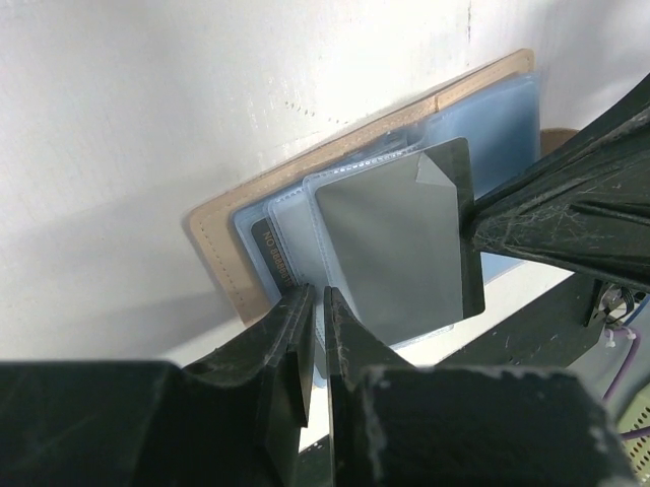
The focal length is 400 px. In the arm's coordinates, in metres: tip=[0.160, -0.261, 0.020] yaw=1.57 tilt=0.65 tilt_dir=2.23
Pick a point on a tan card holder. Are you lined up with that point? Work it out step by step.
Tan card holder: pixel (213, 232)
Spot straight below the gripper: (301, 273)
Gap right in the image: about -0.032 m
Gap up in the image: about 0.027 m
Image right, in the arm's axes = (cos(yaw), sin(yaw)) = (cos(1.57), sin(1.57)) = (0.001, 1.000)
Image up, in the arm's axes = (-sin(yaw), cos(yaw)) = (-1.000, 0.001)
Move = gap right * image right + gap up * image up = -0.032 * (0.001, 1.000) + 0.027 * (-1.000, 0.001) = (-0.027, -0.032) m
Target = tip + move = (0.160, -0.261) + (-0.027, -0.032) = (0.133, -0.293) m
Length of the move = sqrt((-0.027)^2 + (-0.032)^2) = 0.042 m
Lined up (within 0.02 m)? 0.042 >= 0.02, so no
